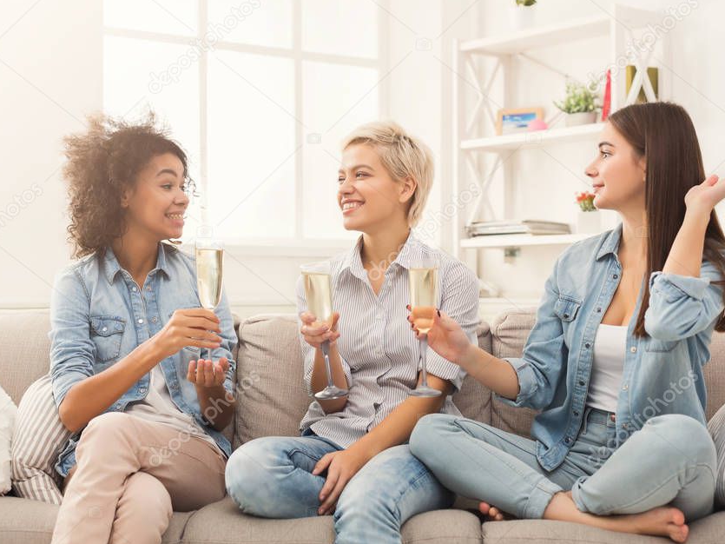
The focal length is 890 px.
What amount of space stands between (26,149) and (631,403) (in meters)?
2.68

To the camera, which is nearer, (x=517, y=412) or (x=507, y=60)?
(x=517, y=412)

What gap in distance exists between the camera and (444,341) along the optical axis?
1903mm

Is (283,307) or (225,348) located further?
(283,307)

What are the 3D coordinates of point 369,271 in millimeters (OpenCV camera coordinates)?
(17, -1, 2223)

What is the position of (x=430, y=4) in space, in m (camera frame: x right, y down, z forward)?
(0.32, -1.27, 4.26)

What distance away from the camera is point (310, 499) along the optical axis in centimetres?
185

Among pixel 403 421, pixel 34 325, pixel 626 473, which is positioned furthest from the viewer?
pixel 34 325

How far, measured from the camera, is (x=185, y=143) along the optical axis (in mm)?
4112

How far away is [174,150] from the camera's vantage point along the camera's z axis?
222cm

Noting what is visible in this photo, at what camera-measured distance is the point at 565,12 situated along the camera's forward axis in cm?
393

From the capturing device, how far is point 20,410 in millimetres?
2040

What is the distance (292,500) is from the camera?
5.95 ft

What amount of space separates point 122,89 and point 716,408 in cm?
287

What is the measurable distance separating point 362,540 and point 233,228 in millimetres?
2730

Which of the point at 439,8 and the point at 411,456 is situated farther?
the point at 439,8

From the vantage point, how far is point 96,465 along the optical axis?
170cm

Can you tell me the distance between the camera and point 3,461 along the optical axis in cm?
200

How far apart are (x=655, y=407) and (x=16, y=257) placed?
2.63 m

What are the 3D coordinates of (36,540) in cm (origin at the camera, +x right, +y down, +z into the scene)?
(-65, 54, 180)

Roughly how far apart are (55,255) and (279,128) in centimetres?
126

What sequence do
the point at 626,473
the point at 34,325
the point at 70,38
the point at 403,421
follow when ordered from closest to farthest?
the point at 626,473
the point at 403,421
the point at 34,325
the point at 70,38

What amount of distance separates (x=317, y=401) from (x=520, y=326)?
0.57 metres
